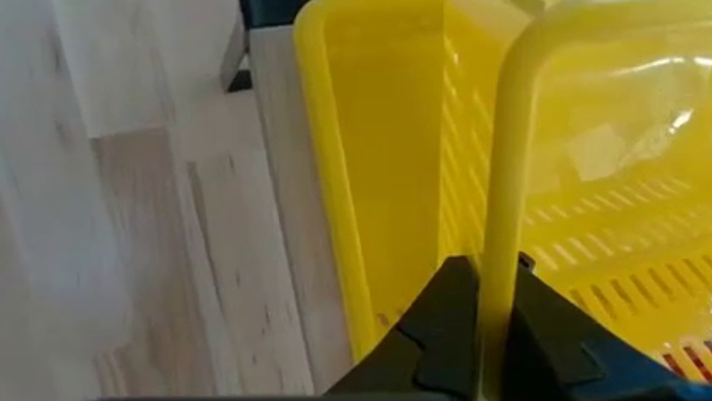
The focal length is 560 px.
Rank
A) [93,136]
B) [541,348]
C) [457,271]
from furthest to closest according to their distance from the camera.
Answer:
[93,136] → [457,271] → [541,348]

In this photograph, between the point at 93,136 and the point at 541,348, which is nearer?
the point at 541,348

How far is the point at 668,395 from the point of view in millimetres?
39

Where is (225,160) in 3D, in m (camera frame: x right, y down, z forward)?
(-0.074, -0.024, 0.334)

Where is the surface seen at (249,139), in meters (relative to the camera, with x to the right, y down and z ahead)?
(-0.061, -0.036, 0.335)

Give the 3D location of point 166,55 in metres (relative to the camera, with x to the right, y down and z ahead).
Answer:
(-0.101, -0.079, 0.313)

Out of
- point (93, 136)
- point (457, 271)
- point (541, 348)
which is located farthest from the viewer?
point (93, 136)

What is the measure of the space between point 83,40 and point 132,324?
0.518 feet

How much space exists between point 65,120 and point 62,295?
0.310 ft

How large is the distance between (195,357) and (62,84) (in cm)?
17.1

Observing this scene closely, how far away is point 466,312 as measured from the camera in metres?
0.079

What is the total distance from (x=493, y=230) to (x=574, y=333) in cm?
1.8

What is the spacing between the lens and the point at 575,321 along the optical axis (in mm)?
74

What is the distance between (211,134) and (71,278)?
0.352 feet

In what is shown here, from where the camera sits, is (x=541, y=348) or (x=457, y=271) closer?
(x=541, y=348)

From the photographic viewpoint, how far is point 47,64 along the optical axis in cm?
29.8

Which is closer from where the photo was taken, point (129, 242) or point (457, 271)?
point (457, 271)

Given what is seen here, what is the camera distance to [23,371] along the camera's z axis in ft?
1.064

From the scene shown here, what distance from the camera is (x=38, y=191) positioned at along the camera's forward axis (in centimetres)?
30.9

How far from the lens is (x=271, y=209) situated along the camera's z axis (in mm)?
347

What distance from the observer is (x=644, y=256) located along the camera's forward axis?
0.188 meters

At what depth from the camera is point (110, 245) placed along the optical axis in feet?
1.065
